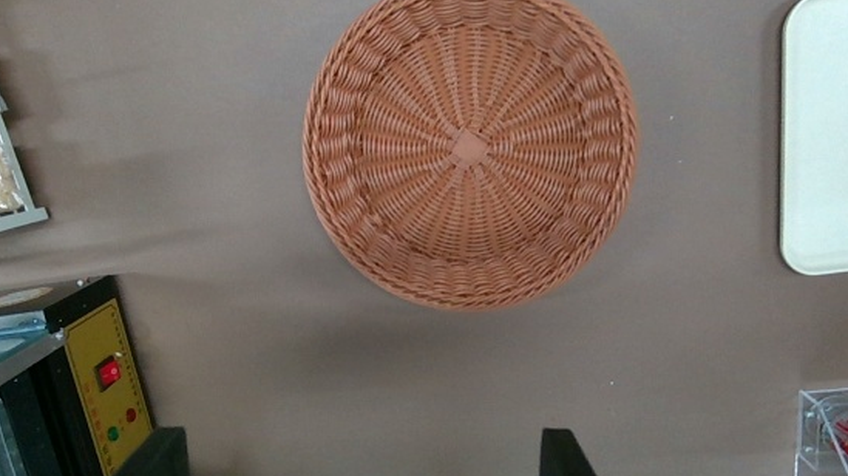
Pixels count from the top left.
What forward distance along the tool axis separates the fingertips from the wicker basket at x=468, y=141, in inches? No need to be exact. Don't use digits.
Sixteen inches.
In this camera frame, is the wicker basket at x=468, y=141 above or below where the gripper is pointing, i.e. should it move up or down?
Up.
Horizontally speaking, is the wicker basket at x=468, y=141 right of the tool tip? Return a boolean.
True
